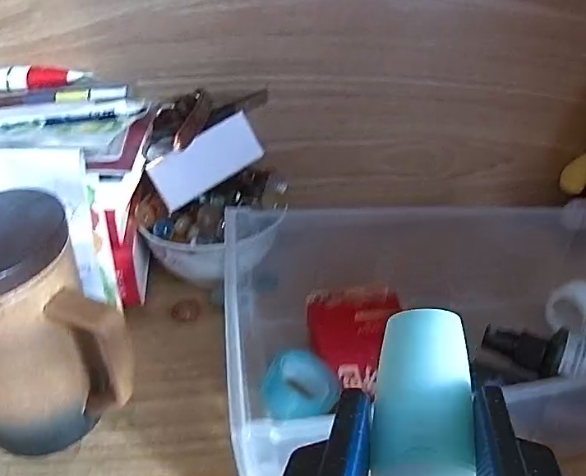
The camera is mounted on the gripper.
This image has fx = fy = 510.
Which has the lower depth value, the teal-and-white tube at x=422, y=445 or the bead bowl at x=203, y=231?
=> The teal-and-white tube, by the look of it.
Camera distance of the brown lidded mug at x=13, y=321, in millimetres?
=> 192 millimetres or so.
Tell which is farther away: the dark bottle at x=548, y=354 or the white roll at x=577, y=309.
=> The white roll lies farther out.
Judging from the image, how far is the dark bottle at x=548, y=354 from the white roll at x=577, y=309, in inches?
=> My estimate is 2.6 inches.
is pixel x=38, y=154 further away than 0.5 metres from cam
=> No
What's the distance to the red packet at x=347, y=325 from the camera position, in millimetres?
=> It's 286 millimetres away.
